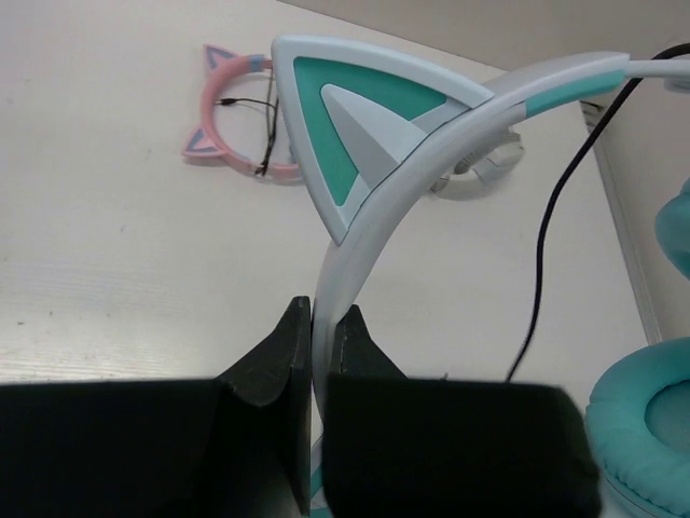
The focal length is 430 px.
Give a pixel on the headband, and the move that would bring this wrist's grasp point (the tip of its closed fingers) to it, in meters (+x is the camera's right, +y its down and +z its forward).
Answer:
(356,232), offset (0.009, -0.025, -0.035)

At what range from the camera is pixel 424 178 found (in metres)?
0.11

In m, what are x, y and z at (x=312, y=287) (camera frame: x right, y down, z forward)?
(-0.040, 0.030, 0.523)

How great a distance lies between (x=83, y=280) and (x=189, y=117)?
0.24 m

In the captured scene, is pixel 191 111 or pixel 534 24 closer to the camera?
pixel 191 111

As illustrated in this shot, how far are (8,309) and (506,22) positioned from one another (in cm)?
81.8

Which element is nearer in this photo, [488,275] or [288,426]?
[288,426]

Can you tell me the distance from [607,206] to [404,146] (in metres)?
0.83

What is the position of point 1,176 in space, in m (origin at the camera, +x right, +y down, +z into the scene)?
(-0.362, -0.091, 0.441)

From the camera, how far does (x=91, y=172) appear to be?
1.560ft

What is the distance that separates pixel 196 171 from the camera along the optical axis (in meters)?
0.52

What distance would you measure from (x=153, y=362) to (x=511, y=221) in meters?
0.56

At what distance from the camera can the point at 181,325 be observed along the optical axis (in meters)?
0.46

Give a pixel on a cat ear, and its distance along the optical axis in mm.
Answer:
(350, 119), 106 mm

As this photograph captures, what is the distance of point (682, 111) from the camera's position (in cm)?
75.9

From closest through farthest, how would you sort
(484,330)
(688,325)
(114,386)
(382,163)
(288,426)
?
1. (114,386)
2. (288,426)
3. (382,163)
4. (484,330)
5. (688,325)

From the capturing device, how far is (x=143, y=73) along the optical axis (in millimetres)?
540

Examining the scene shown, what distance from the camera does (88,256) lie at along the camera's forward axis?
17.53 inches

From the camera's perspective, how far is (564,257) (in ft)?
2.29
